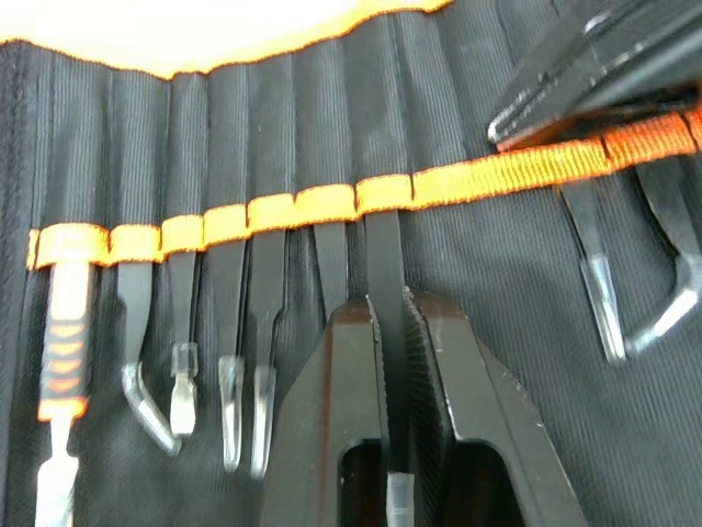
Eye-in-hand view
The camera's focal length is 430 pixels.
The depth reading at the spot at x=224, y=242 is 11.4 centimetres.
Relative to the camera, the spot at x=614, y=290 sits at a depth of 9.2 centimetres.
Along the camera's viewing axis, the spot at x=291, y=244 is 11.3 centimetres out.
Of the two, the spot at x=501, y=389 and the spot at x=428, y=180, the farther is the spot at x=428, y=180.
